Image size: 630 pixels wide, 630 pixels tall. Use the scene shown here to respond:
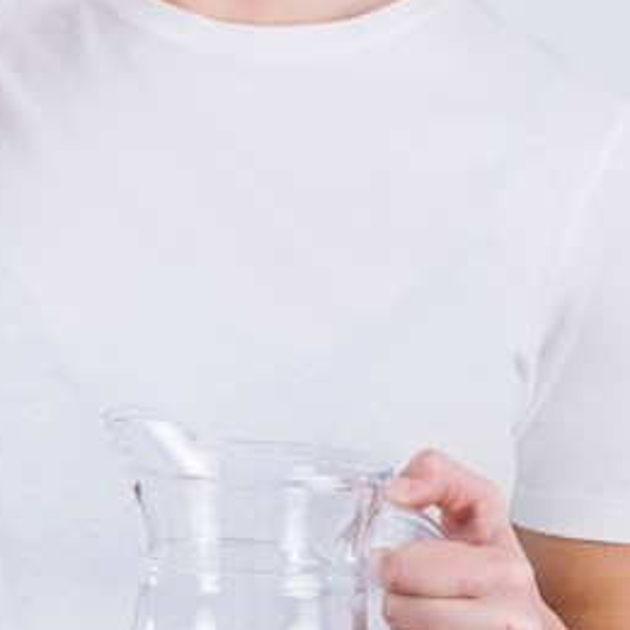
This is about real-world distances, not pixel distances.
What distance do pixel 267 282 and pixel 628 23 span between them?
201 cm

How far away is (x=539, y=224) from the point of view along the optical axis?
1042 millimetres

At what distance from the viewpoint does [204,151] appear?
1.01m

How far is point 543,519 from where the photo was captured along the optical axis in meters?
1.10

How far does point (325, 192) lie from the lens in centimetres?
102

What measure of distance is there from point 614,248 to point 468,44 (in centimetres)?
13

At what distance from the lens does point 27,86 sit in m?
1.02

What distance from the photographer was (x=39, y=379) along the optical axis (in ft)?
3.13

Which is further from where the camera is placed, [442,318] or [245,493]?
[442,318]

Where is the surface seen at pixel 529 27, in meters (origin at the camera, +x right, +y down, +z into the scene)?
(0.29, -0.39, 2.89)

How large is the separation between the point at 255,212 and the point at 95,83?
10 cm

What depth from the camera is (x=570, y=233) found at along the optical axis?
1052 mm

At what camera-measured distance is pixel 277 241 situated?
100cm

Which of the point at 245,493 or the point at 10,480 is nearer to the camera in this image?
the point at 245,493

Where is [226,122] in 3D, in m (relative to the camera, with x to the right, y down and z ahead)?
(-0.04, -0.09, 1.02)

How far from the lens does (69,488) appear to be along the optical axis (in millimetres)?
952

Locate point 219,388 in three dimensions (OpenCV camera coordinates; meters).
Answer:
(-0.04, 0.03, 0.97)

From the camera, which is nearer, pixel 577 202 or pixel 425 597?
pixel 425 597

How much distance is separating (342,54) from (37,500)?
0.27m

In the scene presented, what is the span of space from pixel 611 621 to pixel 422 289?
22 cm

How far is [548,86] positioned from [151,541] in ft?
1.36
